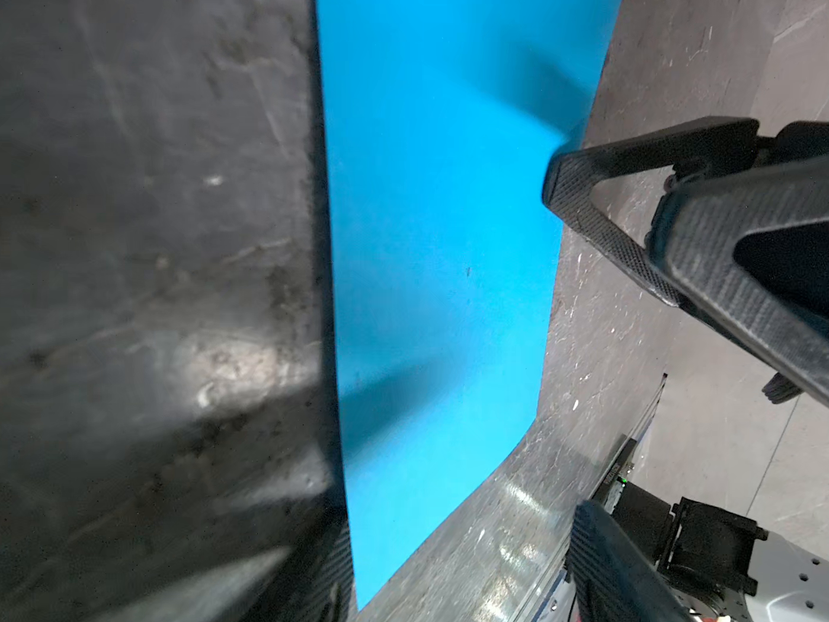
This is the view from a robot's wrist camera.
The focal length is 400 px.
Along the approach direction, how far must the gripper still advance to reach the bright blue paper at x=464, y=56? Around 0.028 m.
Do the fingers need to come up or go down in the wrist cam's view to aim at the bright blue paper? Up.
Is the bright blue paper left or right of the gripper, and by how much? 0.001 m to the right.
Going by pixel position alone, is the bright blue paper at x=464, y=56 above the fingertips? Yes.
